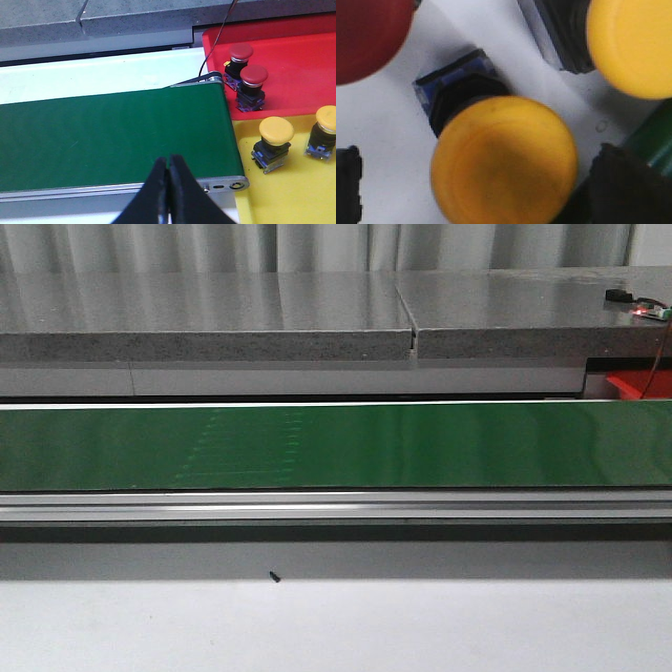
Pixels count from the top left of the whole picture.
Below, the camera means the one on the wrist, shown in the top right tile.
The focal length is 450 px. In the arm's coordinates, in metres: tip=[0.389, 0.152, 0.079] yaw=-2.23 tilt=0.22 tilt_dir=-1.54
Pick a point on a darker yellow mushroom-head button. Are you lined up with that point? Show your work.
Darker yellow mushroom-head button: at (503, 166)
Where the gripper would land: (477, 204)
Error right in the image ~ 0.005 m
Error up in the image ~ 0.011 m
Image right, in the arm's axes = (cos(yaw), sin(yaw)) = (cos(-2.23), sin(-2.23)) = (-0.612, -0.790)
Image up, in the arm's axes = (-sin(yaw), cos(yaw)) = (0.790, -0.612)
Move = error right * image right + error up * image up = 0.005 * (-0.612, -0.790) + 0.011 * (0.790, -0.612) = (0.006, -0.011) m
Goal = tip + move = (0.389, 0.152) + (0.006, -0.011) = (0.395, 0.141) m
Length of the move = sqrt(0.006**2 + (-0.011)**2) = 0.013 m
Lined up (within 0.02 m)? 0.013 < 0.02, so yes
